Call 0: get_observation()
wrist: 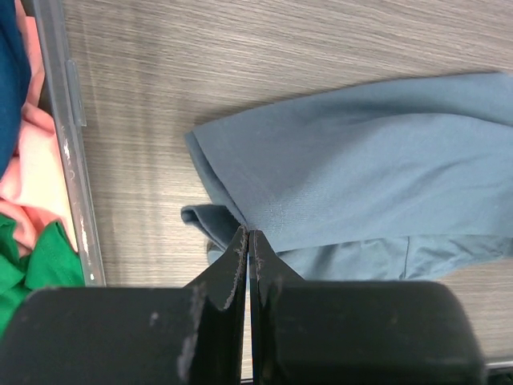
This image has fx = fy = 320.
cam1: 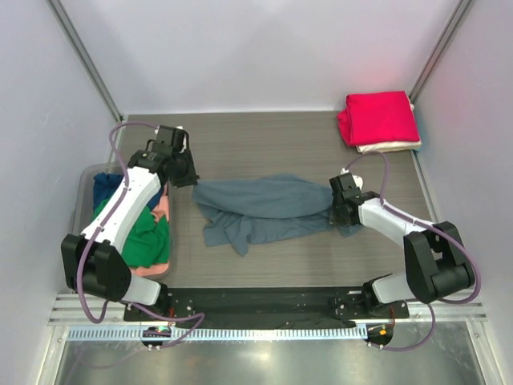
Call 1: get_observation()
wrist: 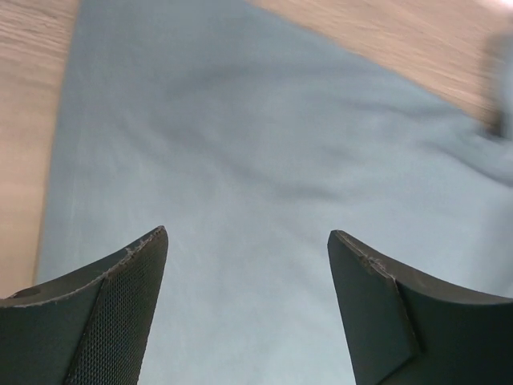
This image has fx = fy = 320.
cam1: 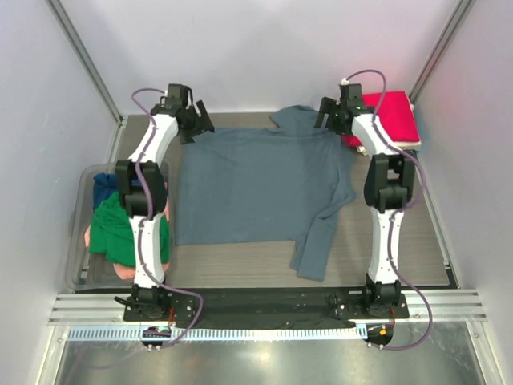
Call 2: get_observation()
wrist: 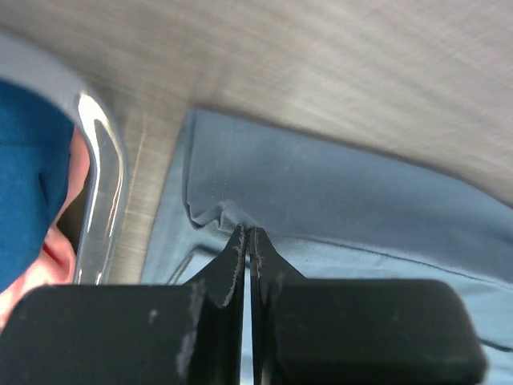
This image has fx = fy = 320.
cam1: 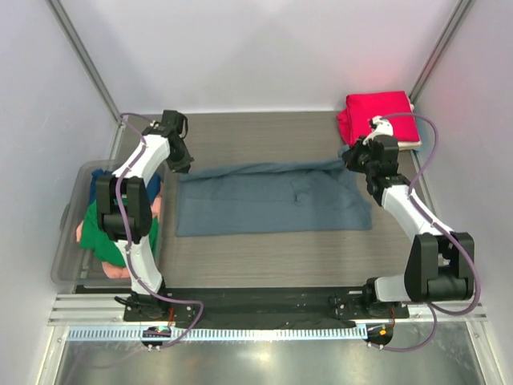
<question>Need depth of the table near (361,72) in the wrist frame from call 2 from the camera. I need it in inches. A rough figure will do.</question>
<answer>Close to 8 in.</answer>
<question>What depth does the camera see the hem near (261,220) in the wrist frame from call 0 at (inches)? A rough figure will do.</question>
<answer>It's roughly 10 in from the lens.</answer>
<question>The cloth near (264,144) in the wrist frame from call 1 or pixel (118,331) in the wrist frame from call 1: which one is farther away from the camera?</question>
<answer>The cloth near (264,144) in the wrist frame from call 1 is deeper.</answer>
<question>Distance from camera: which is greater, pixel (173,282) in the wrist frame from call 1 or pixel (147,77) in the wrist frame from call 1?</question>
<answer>I think pixel (173,282) in the wrist frame from call 1.</answer>
